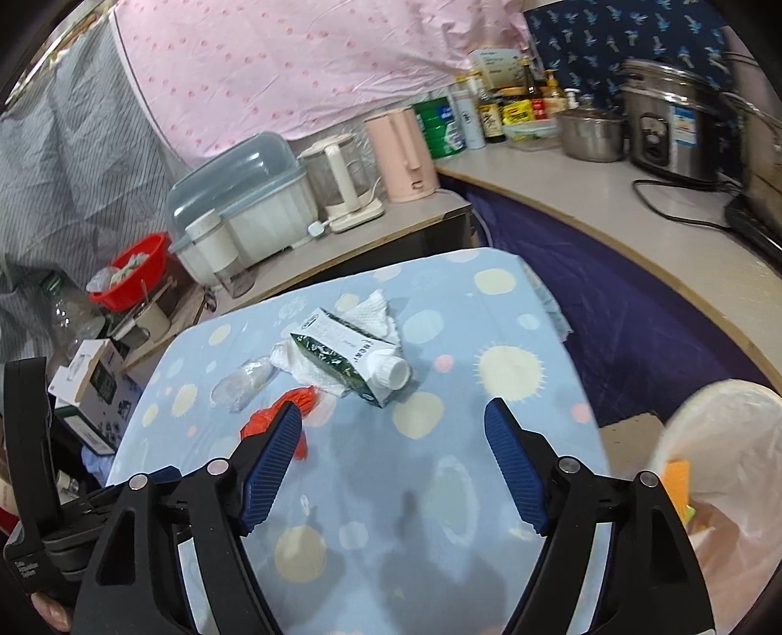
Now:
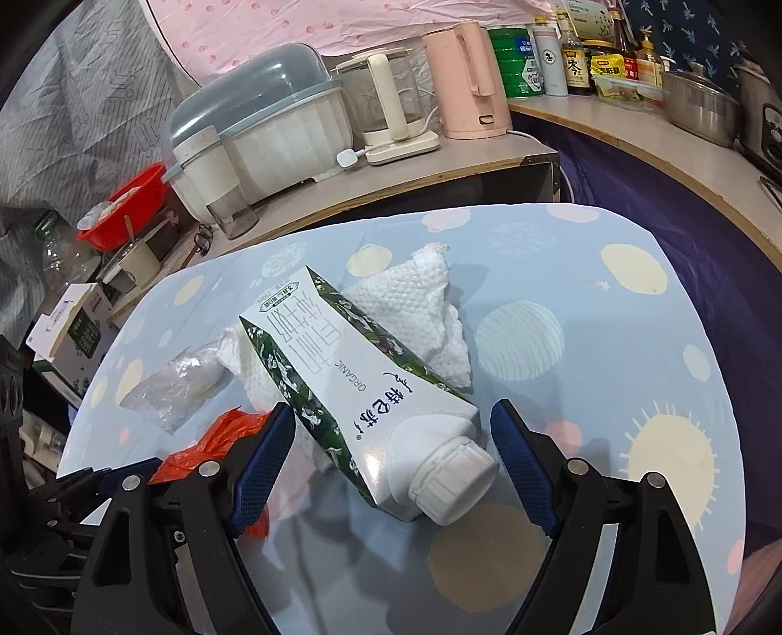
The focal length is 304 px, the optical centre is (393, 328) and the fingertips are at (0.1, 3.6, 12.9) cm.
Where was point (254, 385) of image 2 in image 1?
[298, 370]
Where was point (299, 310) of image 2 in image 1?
[322, 325]
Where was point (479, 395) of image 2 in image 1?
[405, 351]
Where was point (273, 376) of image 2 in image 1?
[316, 353]
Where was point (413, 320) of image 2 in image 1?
[373, 326]
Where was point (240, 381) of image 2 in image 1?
[287, 371]
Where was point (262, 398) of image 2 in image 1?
[305, 376]
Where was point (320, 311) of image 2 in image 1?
[332, 324]
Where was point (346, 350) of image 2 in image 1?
[346, 335]
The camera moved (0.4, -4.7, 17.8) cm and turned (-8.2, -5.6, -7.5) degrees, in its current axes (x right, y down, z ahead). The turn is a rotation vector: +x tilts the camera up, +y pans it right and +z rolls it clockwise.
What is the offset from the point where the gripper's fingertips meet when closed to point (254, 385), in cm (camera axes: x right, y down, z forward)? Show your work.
Match in image 1: (298, 370)
Lens distortion: small
Without the rotation = (298, 370) rotated by (8.2, 5.6, 7.5) degrees = (329, 315)
Disparity in x = 329 - 254 = 75 px
Pixels from centre = 329 - 393 = -64 px
Depth = (focal length * move right - pixels from centre * move ahead) / disparity = (304 * 0.4 - (-64) * 17.8) / 75 = (121.6 - (-1139.2)) / 75 = 1260.8 / 75 = 16.8 cm
Right of the camera ≈ -8.3 cm
Down from the camera ≈ 3.4 cm
Offset = (right, down, depth) - fingertips = (-8.3, 3.4, 16.8) - (0.1, 3.6, 12.9) = (-8.4, -0.2, 3.9) cm
Between the fingers? no
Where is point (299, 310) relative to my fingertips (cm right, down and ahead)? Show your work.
Match in image 1: (322, 325)
Lens distortion: small
Without the rotation = (322, 325) rotated by (8.2, 5.6, 7.5) degrees = (356, 274)
Disparity in x = 356 - 299 = 57 px
Pixels from centre = 356 - 393 = -37 px
Depth = (focal length * move right - pixels from centre * move ahead) / disparity = (304 * 0.4 - (-37) * 17.8) / 57 = (121.6 - (-658.6)) / 57 = 780.2 / 57 = 13.7 cm
Right of the camera ≈ -4.4 cm
Down from the camera ≈ -0.9 cm
Offset = (right, down, depth) - fingertips = (-4.4, -0.9, 13.7) - (0.1, 3.6, 12.9) = (-4.5, -4.5, 0.8) cm
Between the fingers? no
